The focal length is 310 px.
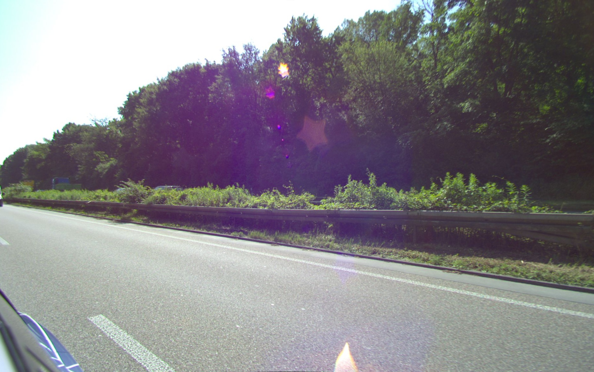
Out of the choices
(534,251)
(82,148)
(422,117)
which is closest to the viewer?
(534,251)

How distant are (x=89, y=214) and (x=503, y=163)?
26255 millimetres

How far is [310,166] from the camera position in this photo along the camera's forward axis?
29.9m

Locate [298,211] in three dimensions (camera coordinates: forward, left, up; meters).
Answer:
(8.40, -0.16, -0.70)

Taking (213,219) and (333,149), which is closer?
(213,219)

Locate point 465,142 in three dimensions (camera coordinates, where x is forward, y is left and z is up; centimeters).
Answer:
(2097, -1178, 279)

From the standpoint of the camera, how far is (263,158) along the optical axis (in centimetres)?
3344

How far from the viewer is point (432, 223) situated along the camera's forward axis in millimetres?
6379

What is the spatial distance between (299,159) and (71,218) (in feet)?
63.1

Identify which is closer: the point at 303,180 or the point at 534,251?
the point at 534,251

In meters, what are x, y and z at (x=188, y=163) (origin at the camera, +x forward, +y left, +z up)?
(47.03, 15.79, 3.12)

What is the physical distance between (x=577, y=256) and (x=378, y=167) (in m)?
19.9

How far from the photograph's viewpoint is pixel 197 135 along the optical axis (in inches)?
1723

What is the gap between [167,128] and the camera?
141 ft

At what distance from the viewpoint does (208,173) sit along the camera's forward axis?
4010 cm

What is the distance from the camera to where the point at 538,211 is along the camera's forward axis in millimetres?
5329

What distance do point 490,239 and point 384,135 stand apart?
20.3 metres

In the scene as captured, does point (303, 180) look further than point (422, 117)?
Yes

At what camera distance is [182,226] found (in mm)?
11719

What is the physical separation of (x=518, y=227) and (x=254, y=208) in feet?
22.6

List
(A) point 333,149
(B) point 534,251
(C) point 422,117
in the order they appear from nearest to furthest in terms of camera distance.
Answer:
(B) point 534,251 < (C) point 422,117 < (A) point 333,149

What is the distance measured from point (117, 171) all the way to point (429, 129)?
60.8 meters

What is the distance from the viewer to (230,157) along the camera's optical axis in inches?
1470
